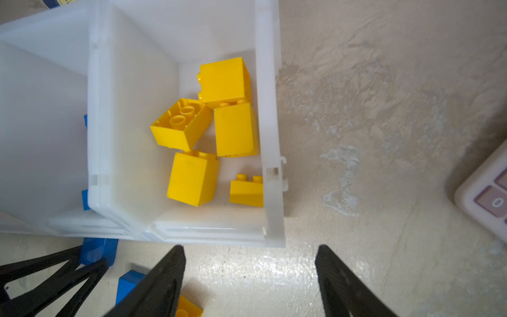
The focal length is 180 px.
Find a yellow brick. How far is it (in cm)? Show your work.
Position in the image: (222, 77)
Opposite edges: (219, 61), (226, 102)
Apparent size = sqrt((226 - 219)^2 + (102 - 61)^2) = 42 px
Actual size ≈ 3.4 cm
Depth = focal length * actual size / apparent size = 180 * 3.4 / 42 = 14.6 cm
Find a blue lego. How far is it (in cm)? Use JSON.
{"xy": [99, 248], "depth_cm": 20.1}
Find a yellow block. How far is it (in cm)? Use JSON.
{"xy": [196, 166], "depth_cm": 15.4}
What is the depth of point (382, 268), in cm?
15.0
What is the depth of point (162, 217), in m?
0.15
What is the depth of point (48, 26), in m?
0.14
